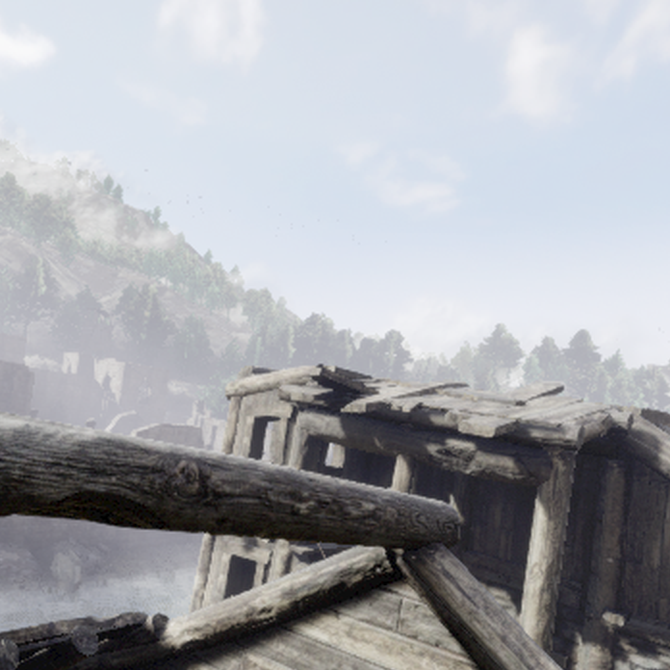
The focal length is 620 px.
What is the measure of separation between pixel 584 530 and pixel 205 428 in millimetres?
45963

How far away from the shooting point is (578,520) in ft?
33.3

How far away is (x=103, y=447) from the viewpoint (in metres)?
2.62

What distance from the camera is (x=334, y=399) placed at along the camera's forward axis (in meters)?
10.6

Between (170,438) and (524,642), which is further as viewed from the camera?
(170,438)

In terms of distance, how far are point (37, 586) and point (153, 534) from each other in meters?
8.53

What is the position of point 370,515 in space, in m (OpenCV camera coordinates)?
(0.24, 1.27, 4.16)

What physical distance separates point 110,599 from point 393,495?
24935 mm

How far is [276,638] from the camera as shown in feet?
17.5

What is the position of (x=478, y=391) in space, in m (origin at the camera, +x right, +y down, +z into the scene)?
(2.52, 1.13, 11.37)

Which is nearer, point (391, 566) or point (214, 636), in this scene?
point (391, 566)

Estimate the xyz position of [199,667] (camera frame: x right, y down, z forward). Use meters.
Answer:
(-1.35, 3.35, 5.67)

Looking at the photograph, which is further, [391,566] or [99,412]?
[99,412]

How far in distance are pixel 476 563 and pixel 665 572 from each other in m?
2.89

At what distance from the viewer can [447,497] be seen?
11552mm

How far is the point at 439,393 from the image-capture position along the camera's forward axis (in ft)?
35.4

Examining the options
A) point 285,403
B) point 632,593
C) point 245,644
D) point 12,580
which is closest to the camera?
point 245,644

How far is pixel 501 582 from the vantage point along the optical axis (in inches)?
416

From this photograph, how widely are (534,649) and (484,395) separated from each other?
602 cm

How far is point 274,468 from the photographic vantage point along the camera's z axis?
3544 mm

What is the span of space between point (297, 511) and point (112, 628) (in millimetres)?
3294

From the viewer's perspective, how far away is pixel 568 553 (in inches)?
399

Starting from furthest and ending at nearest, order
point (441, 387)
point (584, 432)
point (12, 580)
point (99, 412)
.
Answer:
point (99, 412) → point (12, 580) → point (441, 387) → point (584, 432)
